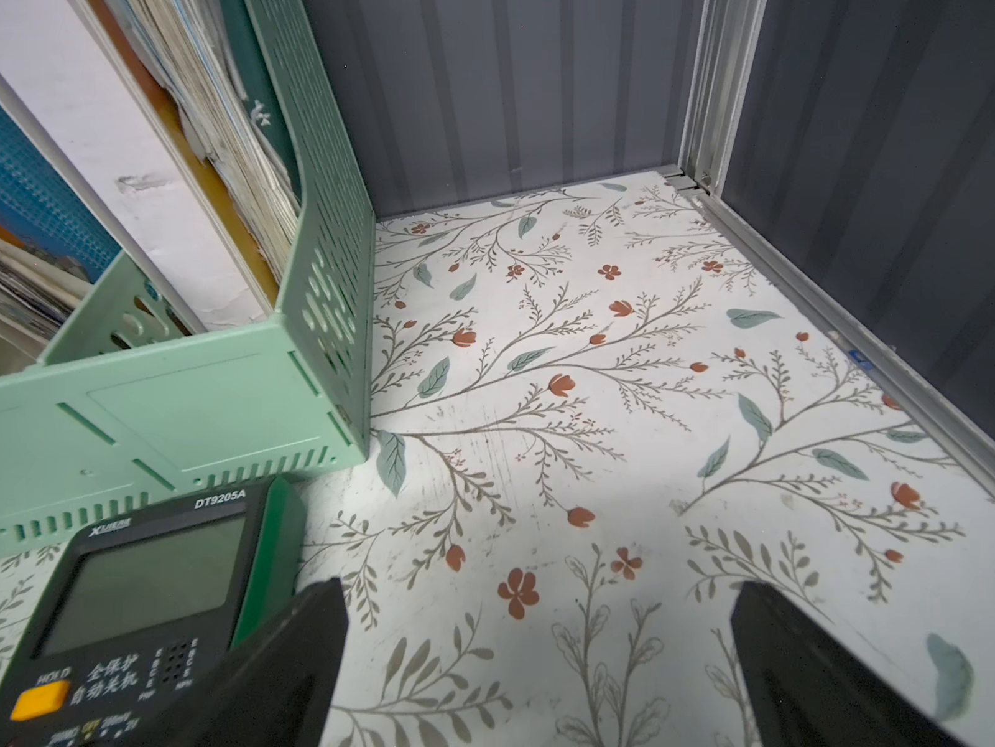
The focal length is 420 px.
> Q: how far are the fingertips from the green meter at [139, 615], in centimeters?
17.2 centimeters
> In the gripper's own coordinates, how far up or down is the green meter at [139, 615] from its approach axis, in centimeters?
6.3 centimeters down
